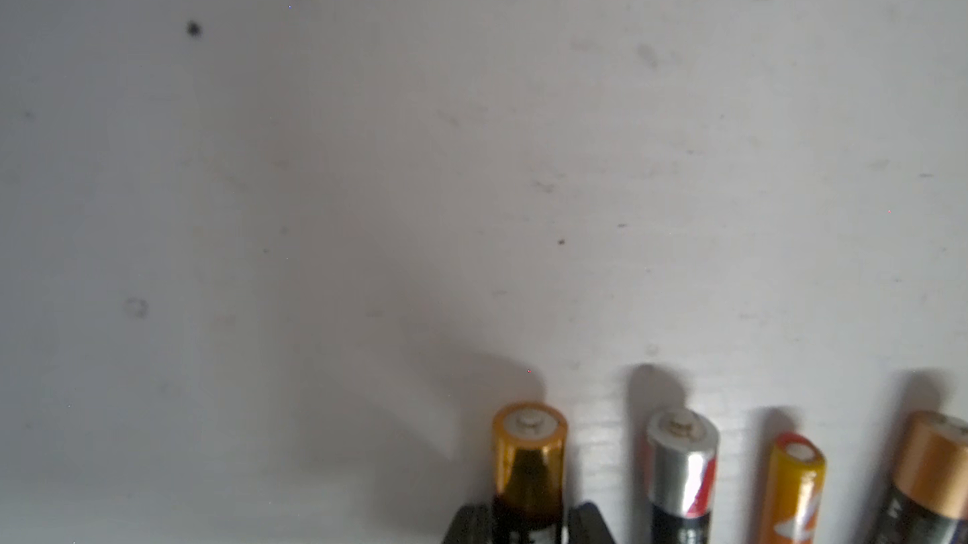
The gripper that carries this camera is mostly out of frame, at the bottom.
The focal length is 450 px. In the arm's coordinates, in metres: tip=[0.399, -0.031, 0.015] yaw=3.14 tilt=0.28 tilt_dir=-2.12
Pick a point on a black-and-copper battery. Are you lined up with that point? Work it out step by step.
Black-and-copper battery: pixel (529, 429)
Spot straight below the gripper: (531, 522)
Offset right in the image ≈ -0.002 m
Offset up in the image ≈ 0.025 m
Image right, in the arm's axes = (cos(yaw), sin(yaw)) = (cos(3.14), sin(3.14)) = (-1.000, 0.002)
Image up, in the arm's axes = (-sin(yaw), cos(yaw)) = (-0.002, -1.000)
Move = offset right × image right + offset up × image up = -0.002 × (-1.000, 0.002) + 0.025 × (-0.002, -1.000) = (0.002, -0.025) m
Goal = tip + move = (0.399, -0.031) + (0.002, -0.025) = (0.401, -0.056) m
Length of the move = √(0.002² + (-0.025)²) = 0.025 m
Lined up (within 0.02 m)? 0.025 ≥ 0.02, so no
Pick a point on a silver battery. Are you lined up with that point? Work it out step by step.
Silver battery: pixel (681, 437)
Spot straight below the gripper: (531, 522)
Offset right in the image ≈ 0.027 m
Offset up in the image ≈ 0.021 m
Image right, in the arm's axes = (cos(yaw), sin(yaw)) = (cos(3.14), sin(3.14)) = (-1.000, 0.002)
Image up, in the arm's axes = (-sin(yaw), cos(yaw)) = (-0.002, -1.000)
Move = offset right × image right + offset up × image up = 0.027 × (-1.000, 0.002) + 0.021 × (-0.002, -1.000) = (-0.027, -0.021) m
Goal = tip + move = (0.399, -0.031) + (-0.027, -0.021) = (0.372, -0.052) m
Length of the move = √((-0.027)² + (-0.021)²) = 0.034 m
Lined up (within 0.02 m)? 0.034 ≥ 0.02, so no
